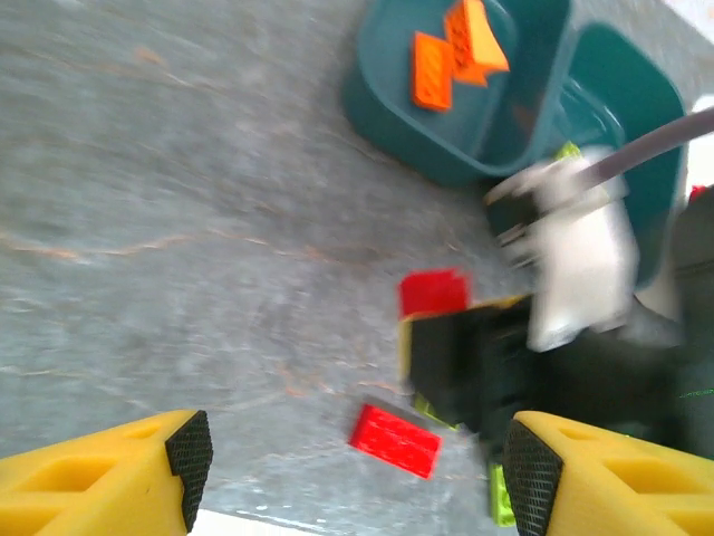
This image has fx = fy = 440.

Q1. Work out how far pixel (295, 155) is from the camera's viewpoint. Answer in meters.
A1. 0.338 metres.

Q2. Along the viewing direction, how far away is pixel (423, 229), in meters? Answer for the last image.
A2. 0.373 metres.

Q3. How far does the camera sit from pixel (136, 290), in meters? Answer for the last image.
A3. 0.281 metres.

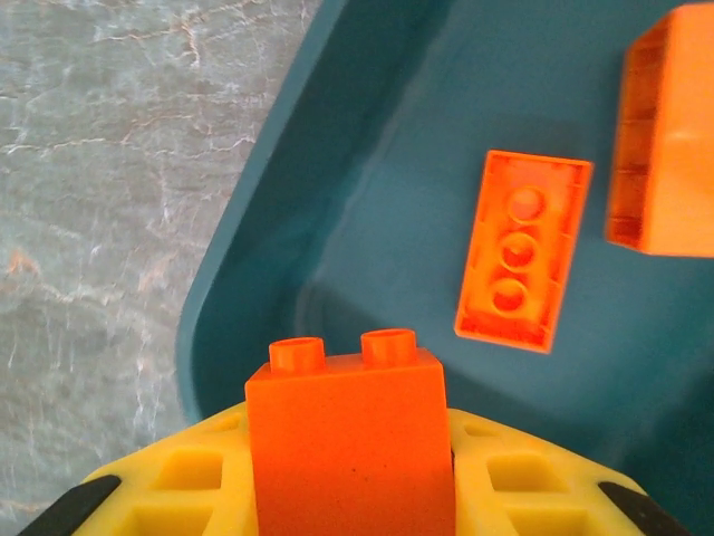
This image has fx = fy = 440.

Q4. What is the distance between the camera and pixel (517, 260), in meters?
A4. 0.147 metres.

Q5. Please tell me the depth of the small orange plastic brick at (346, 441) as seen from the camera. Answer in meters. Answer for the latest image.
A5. 0.064 metres.

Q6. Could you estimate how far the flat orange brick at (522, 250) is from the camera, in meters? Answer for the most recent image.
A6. 0.146 metres.

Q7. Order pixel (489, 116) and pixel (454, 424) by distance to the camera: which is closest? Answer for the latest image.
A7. Pixel (454, 424).

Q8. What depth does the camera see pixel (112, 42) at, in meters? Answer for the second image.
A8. 0.185 metres.

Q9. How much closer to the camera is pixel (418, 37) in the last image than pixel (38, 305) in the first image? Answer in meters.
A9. 0.119 metres.

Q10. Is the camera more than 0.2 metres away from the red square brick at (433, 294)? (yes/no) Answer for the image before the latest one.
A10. Yes.

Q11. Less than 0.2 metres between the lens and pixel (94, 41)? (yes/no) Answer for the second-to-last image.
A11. No.

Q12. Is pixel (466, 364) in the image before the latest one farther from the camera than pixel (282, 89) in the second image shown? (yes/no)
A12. Yes.

